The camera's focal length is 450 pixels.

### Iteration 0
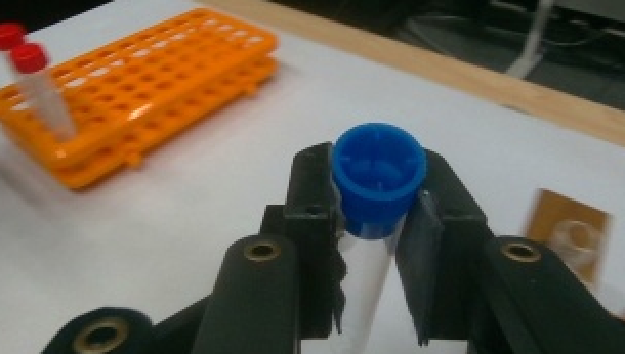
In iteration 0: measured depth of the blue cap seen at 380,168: 0.10 meters.
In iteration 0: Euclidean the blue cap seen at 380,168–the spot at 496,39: 2.00 meters.

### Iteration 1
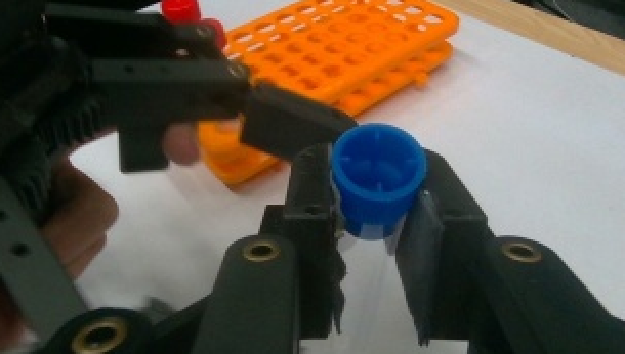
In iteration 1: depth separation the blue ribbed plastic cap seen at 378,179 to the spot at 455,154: 0.23 meters.
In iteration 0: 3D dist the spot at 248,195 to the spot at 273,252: 0.28 meters.
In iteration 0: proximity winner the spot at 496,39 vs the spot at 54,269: The spot at 54,269.
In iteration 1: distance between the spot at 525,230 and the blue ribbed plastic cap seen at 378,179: 0.22 meters.
